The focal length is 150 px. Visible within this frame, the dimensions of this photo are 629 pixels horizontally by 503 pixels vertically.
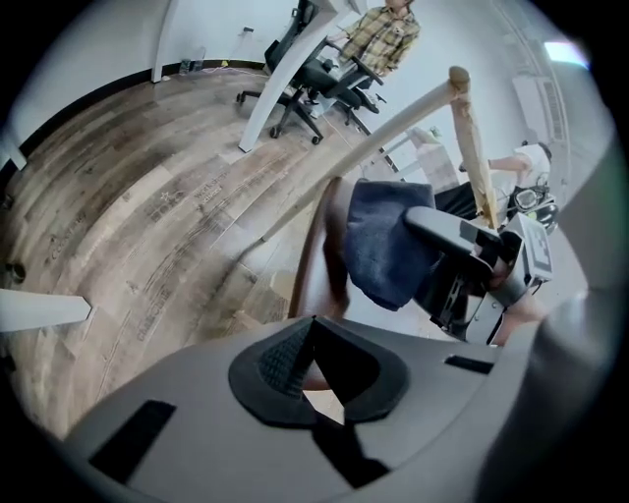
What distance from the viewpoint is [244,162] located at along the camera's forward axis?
0.606 m

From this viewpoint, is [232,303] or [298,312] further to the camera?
[232,303]

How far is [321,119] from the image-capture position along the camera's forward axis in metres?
1.270

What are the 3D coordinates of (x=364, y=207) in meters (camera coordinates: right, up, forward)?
(0.062, 0.047, 0.167)

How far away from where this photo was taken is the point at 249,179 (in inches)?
23.66

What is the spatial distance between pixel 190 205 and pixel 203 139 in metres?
0.370

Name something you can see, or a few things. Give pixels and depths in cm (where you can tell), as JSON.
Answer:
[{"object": "cloth", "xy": [386, 242], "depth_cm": 14.7}, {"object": "plaid shirt", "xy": [388, 29]}]

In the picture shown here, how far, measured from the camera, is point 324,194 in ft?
0.739

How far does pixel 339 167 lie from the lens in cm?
25.1

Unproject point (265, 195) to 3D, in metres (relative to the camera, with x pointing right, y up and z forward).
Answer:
(-0.204, 0.233, 0.633)

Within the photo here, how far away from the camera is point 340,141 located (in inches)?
52.58

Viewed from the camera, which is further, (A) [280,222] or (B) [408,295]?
(A) [280,222]

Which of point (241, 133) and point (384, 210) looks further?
point (241, 133)

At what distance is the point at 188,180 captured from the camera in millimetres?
440

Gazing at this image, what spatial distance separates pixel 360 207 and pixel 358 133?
250.9cm

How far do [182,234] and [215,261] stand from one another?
14.7cm

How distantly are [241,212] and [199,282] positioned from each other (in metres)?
0.299

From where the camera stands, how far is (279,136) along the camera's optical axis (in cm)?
80.5
